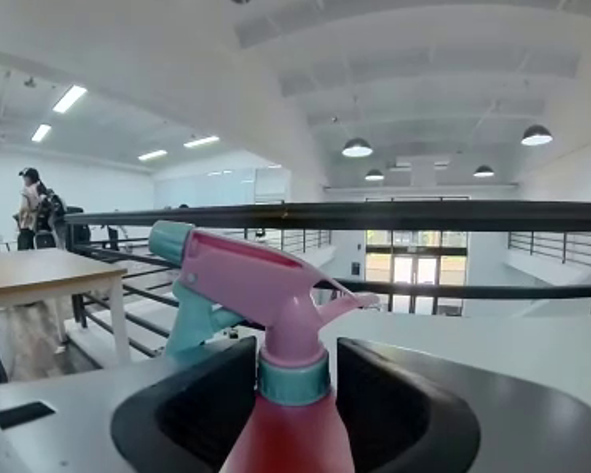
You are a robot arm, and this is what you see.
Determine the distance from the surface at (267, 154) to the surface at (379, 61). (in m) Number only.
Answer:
2.7
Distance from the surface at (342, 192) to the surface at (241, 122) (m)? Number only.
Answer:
4.4
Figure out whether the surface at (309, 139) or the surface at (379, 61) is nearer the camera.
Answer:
surface at (379, 61)
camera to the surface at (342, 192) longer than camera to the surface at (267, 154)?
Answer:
Yes.
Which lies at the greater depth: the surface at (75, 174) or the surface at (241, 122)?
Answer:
surface at (75, 174)
